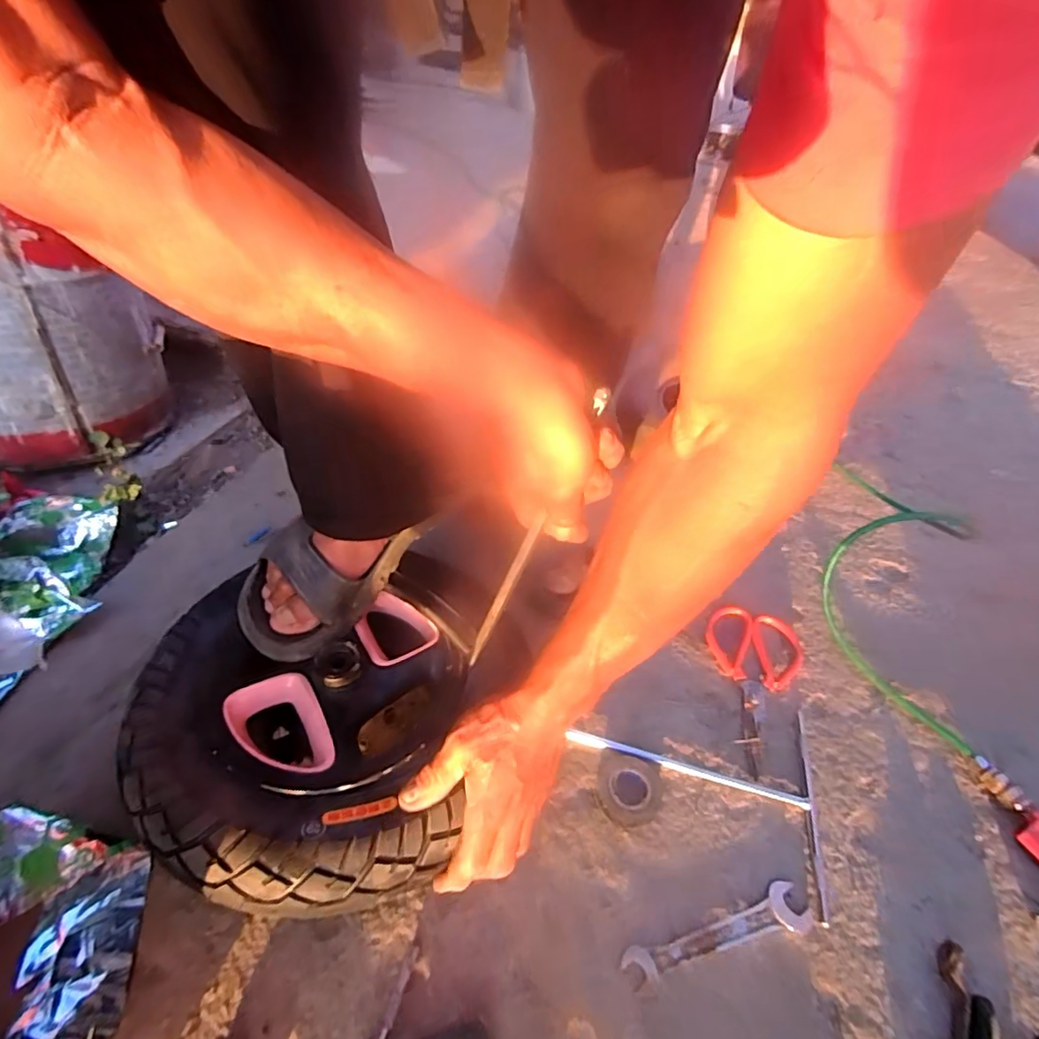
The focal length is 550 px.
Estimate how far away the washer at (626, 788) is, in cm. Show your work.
Edge pixels: (625, 753), (626, 827)
True size across the view ≈ 6.7 cm
Size in the image = √((626 - 625)² + (827 - 753)²) = 74 px
Distance from the camera = focal length × true size / size in the image = 550 × 6.7 / 74 = 49.8 cm
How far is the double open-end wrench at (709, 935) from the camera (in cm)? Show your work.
Edge pixels: (623, 972), (810, 908)
True size across the view ≈ 15.4 cm
Size in the image = √((810 - 623)² + (972 - 908)²) = 198 px
Distance from the camera = focal length × true size / size in the image = 550 × 15.4 / 198 = 42.8 cm
